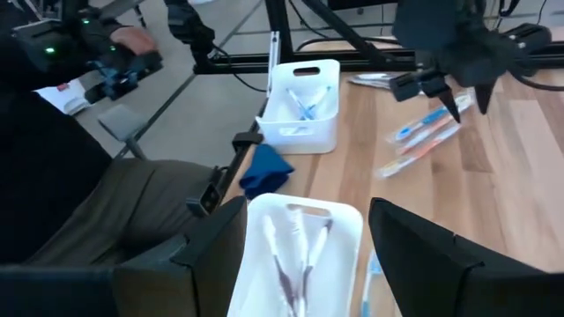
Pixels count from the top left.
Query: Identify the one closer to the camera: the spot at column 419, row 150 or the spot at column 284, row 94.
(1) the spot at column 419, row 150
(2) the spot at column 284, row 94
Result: (1)
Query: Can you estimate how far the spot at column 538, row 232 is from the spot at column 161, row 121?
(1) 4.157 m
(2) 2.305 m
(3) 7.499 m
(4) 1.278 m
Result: (2)
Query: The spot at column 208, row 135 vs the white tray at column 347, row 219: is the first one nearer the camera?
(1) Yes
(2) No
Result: (2)
